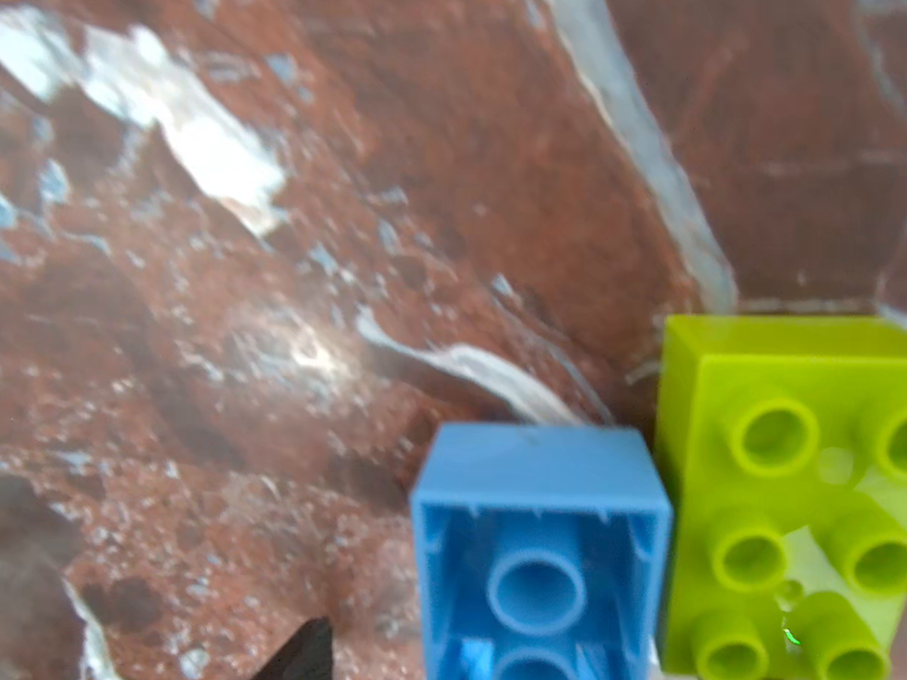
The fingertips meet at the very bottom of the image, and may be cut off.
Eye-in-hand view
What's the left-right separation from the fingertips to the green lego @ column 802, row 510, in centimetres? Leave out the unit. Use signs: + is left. -3.8
